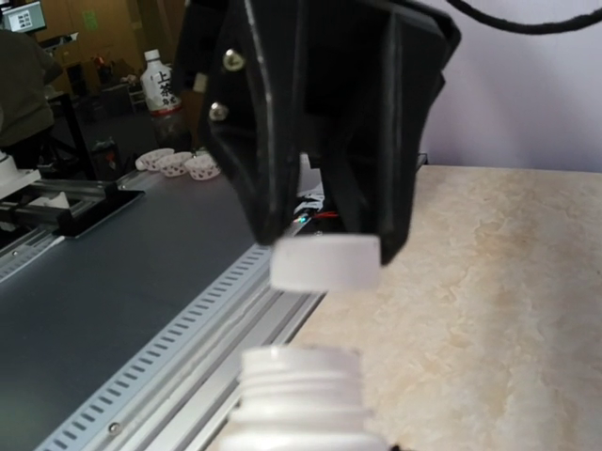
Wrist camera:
Q: How far apart, point to point, are the spot at pixel (175, 153) and the spot at pixel (287, 330), in centimeters? Roughly is fine.
A: 67 cm
Q: how far the spot at pixel (87, 367) from the spot at pixel (520, 412)
In centimeters, please. Roughly is fine.
A: 38 cm
Q: How far does the spot at pixel (520, 412) lie from the point of view of this shot, in centimeters? Roughly is fine.
A: 30 cm
Q: Please determine how far apart the spot at pixel (196, 119) and the spot at pixel (91, 362) are. In centimeters, please. Roughly is fine.
A: 72 cm
Q: Less than 91 cm between the lens and the spot at pixel (91, 362)?
A: Yep
